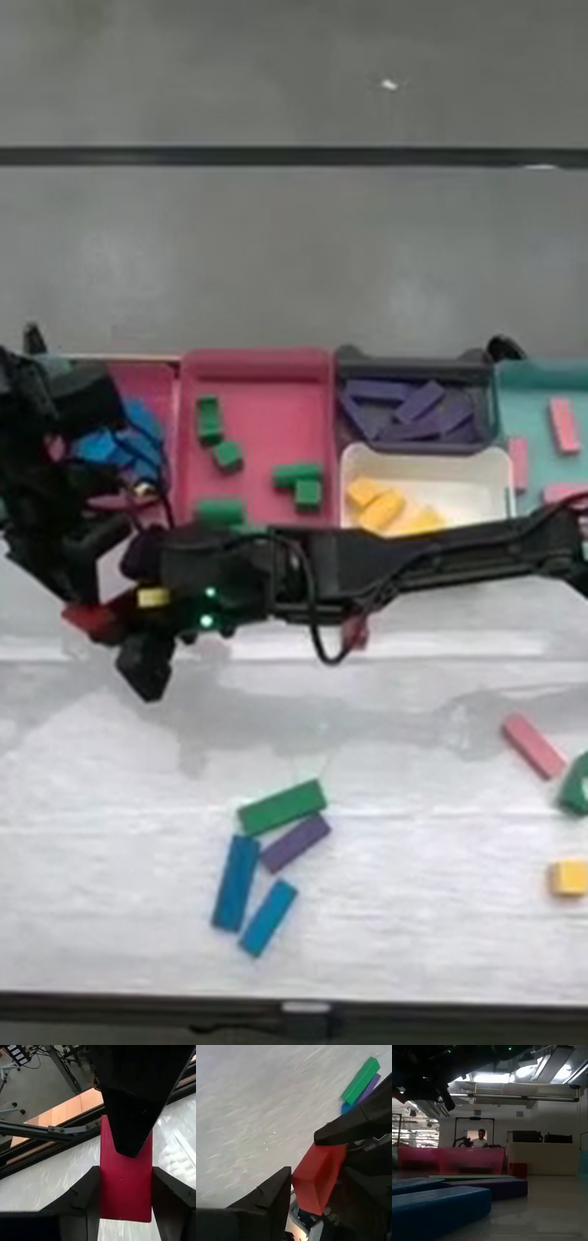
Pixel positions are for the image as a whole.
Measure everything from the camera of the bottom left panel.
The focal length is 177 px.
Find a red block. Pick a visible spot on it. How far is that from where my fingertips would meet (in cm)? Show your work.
Where the fingertips would meet: pixel (125, 1173), depth ≈ 10.9 cm
Red block: pixel (124, 1180), depth ≈ 9.8 cm
Ahead = object depth - fingertip depth = 9.8 - 10.9 = -1.1 cm
Right of the fingertips ≈ -0.1 cm
Down from the fingertips ≈ 0.2 cm
Distance = √(ahead² + right² + down²) = √((-1.1)² + (-0.1)² + 0.2²) = 1.1 cm
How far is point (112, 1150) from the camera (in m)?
0.102
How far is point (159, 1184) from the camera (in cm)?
8.3
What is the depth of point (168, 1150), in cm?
29.7
